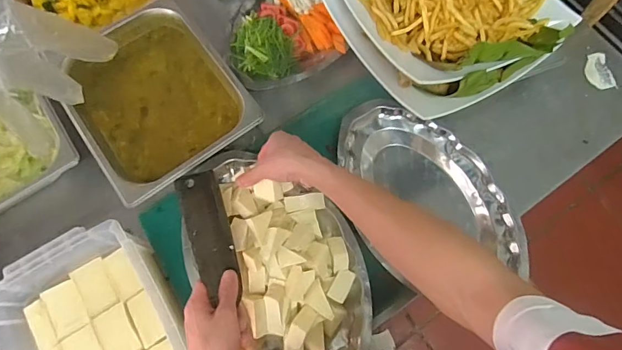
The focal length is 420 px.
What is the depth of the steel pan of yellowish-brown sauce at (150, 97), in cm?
74.7
